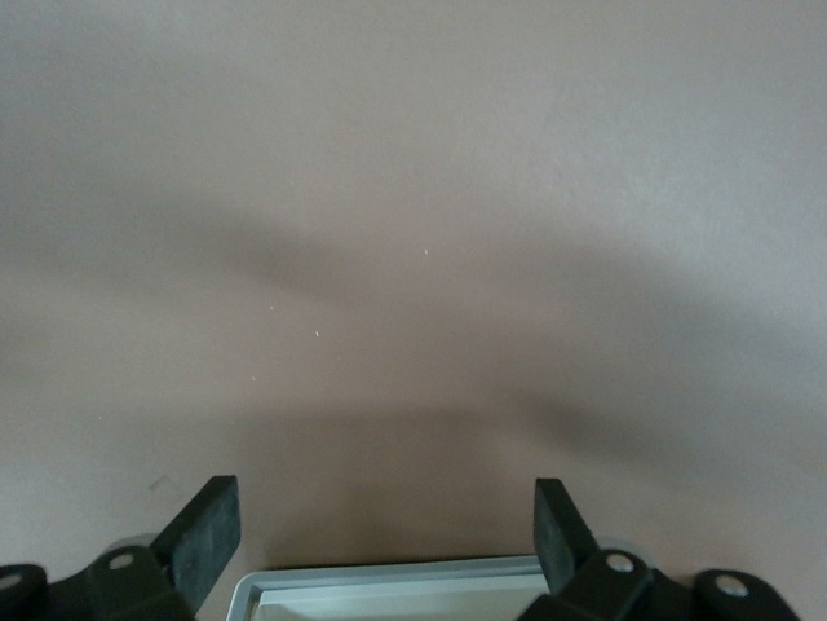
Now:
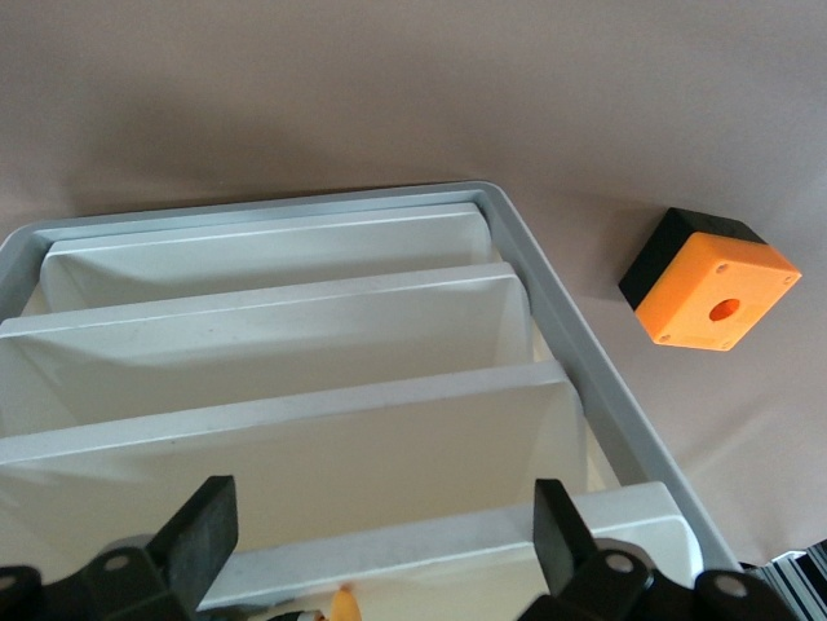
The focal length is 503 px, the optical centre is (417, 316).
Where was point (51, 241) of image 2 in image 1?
[261, 590]
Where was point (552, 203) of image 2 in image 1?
hidden
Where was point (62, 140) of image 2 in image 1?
[284, 525]
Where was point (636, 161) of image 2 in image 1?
[672, 543]
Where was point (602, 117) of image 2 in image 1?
[644, 518]
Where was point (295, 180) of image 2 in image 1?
[427, 551]
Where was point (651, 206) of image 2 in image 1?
[689, 573]
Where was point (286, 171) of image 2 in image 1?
[422, 545]
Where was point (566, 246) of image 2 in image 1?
hidden
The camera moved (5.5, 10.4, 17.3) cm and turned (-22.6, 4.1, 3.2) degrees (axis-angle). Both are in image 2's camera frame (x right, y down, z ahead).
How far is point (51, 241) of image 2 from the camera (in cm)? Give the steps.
Same point in image 1: (261, 590)
Lens distortion: small
Corrected for the turn = (261, 590) rotated by (22.6, -4.1, -3.2) degrees = (251, 380)
Shift in x = 251 - 51 = 200 px
Pixels from centre = 251 - 417 = -166 px
Depth = (focal length * move right - pixels from centre * move ahead) / shift = (503 * 5.5 - (-166) * 17.3) / 200 = (2766.5 - (-2871.8)) / 200 = 5638.3 / 200 = 28.2 cm
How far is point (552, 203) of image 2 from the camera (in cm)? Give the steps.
Same point in image 1: hidden, so can't triangulate
Depth ~ 34.1 cm
